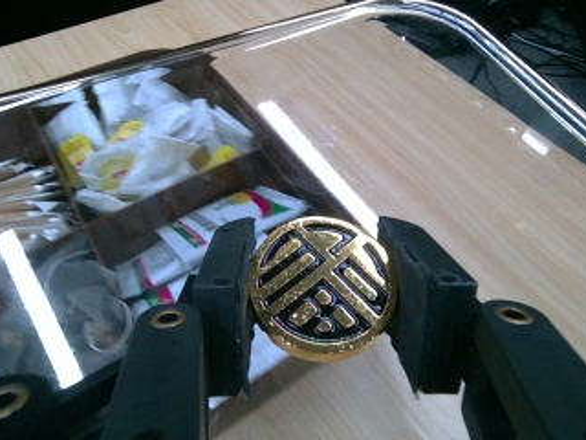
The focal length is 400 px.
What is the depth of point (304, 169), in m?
0.241
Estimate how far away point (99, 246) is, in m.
0.229
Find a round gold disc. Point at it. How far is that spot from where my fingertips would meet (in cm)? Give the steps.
Where the fingertips would meet: at (312, 243), depth ≈ 11.2 cm
Round gold disc: at (321, 270), depth ≈ 9.0 cm
Forward = object depth - fingertip depth = 9.0 - 11.2 = -2.2 cm
Right of the fingertips ≈ 0.0 cm
Down from the fingertips ≈ 0.5 cm
Total distance = sqrt(forward^2 + right^2 + down^2) = sqrt((-2.2)^2 + 0.0^2 + 0.5^2) = 2.3 cm
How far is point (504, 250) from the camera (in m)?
0.287
